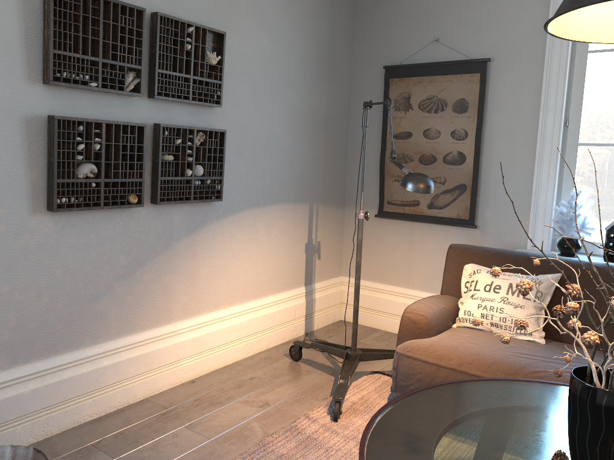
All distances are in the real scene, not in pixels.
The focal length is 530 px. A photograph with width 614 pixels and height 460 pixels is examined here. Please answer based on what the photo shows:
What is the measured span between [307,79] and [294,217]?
3.17 feet

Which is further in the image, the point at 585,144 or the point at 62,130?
the point at 585,144

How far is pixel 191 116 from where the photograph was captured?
294 cm

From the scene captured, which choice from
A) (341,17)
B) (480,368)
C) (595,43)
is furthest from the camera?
(341,17)

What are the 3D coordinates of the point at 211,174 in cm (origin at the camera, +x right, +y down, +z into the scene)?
(-54, -32, 302)

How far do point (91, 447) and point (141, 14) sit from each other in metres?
2.00

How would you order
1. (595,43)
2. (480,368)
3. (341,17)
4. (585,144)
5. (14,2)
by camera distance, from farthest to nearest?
(341,17)
(585,144)
(480,368)
(14,2)
(595,43)

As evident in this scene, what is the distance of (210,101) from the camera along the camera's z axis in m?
2.97

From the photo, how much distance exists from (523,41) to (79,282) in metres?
3.00

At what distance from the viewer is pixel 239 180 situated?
10.8ft

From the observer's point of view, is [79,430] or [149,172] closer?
[79,430]

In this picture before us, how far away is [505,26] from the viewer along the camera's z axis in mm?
3475

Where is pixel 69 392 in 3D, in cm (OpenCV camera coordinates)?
(-110, 76, 249)

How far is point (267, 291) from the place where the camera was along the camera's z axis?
144 inches

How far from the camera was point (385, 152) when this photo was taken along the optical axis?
13.2 ft

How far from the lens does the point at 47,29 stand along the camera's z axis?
2211mm

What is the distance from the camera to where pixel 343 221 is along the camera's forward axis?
14.2 feet

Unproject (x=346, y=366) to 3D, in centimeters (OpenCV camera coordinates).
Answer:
(22, 76, 300)

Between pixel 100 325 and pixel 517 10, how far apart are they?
3.12 metres

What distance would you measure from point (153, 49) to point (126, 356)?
5.09ft

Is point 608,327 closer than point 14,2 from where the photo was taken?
No

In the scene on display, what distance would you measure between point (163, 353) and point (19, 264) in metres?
0.94

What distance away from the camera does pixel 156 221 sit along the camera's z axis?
2.84 meters
